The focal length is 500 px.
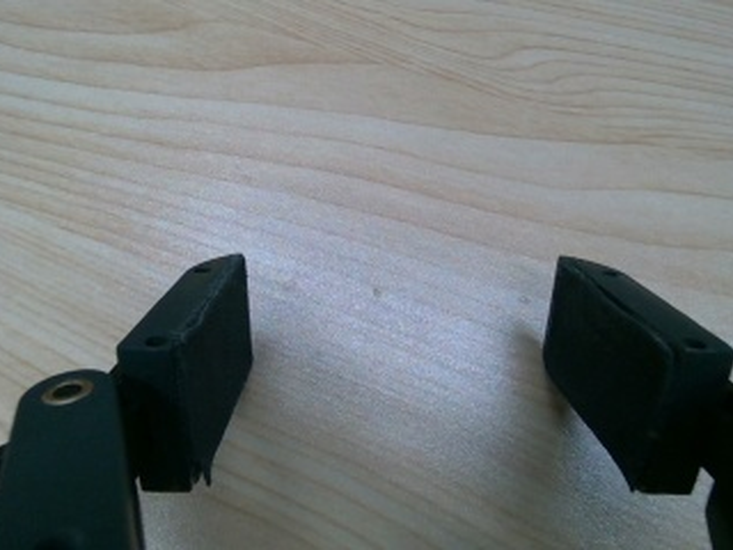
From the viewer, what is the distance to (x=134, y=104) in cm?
14.1

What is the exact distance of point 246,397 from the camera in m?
0.10

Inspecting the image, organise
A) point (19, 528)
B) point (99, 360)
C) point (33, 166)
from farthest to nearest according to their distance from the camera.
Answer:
point (33, 166)
point (99, 360)
point (19, 528)

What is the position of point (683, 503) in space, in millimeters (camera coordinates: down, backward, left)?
(42, -93, -59)

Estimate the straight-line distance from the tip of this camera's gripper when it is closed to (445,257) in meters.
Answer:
0.02

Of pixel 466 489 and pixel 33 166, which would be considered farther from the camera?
pixel 33 166

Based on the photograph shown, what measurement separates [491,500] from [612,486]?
0.077 feet

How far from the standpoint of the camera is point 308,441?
97 millimetres

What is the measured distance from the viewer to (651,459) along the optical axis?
6.7 cm

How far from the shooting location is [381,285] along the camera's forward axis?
0.11 m

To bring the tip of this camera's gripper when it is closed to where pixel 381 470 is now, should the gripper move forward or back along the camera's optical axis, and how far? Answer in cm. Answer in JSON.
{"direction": "back", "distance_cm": 1.8}

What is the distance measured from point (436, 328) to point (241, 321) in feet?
0.14

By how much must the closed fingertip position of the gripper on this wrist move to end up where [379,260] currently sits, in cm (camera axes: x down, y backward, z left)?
(-1.0, -0.5, 0.4)

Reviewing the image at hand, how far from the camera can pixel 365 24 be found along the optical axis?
16.0cm

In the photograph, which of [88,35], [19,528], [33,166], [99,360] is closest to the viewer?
[19,528]

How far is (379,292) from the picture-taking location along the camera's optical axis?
11.3 cm

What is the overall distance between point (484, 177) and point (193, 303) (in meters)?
0.09

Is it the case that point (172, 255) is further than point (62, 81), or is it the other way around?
point (62, 81)

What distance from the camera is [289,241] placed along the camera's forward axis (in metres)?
0.12

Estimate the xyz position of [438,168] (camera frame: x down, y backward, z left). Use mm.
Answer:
(-28, -131, -19)

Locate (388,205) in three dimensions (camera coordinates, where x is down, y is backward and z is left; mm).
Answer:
(-18, -125, -5)

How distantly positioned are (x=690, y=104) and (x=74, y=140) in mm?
174

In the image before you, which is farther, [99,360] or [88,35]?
[88,35]

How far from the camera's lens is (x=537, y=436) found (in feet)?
0.32

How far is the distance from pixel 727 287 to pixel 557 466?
0.199ft

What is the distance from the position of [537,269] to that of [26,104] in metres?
0.15

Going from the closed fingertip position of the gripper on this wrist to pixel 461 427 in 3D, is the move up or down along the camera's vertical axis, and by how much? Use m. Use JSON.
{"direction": "down", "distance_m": 0.024}
